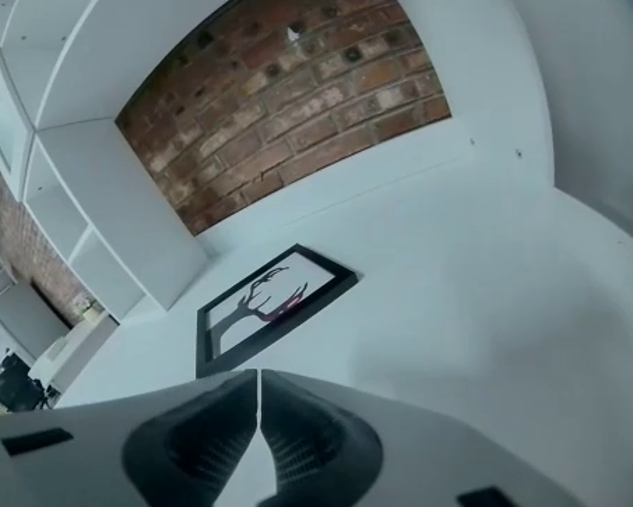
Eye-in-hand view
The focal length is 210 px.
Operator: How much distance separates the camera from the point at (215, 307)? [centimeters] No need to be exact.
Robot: 29 centimetres
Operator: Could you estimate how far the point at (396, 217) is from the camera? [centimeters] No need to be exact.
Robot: 32 centimetres
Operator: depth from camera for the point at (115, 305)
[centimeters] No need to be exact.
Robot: 44 centimetres
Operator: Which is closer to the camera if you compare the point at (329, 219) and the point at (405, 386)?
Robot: the point at (405, 386)
